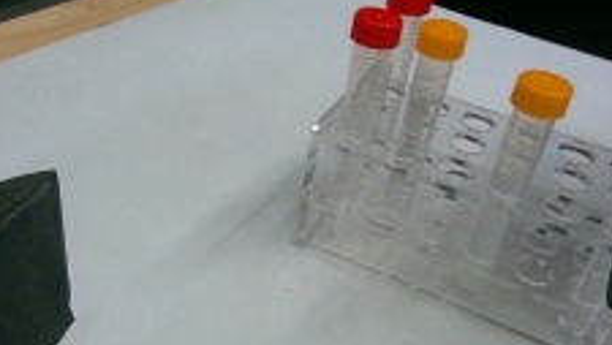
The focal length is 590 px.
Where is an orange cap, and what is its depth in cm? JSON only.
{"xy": [539, 96], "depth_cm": 21.9}
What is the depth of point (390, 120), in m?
0.29
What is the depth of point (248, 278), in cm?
29.1
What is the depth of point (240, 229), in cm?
31.8
